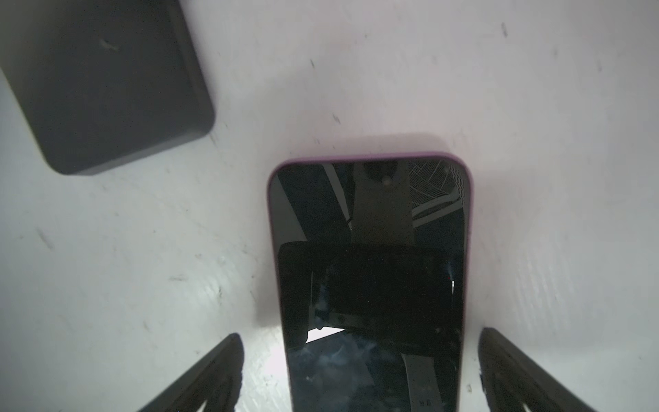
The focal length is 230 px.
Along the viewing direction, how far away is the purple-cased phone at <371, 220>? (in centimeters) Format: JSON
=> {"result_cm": 8}
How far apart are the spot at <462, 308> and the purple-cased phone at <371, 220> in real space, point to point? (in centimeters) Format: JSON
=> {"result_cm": 5}
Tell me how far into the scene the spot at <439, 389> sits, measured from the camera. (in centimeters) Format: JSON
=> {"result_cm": 9}
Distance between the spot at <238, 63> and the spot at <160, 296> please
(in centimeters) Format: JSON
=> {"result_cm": 10}
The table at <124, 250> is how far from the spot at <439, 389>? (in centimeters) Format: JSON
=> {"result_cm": 15}
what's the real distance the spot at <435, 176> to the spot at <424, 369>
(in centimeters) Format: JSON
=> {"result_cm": 7}
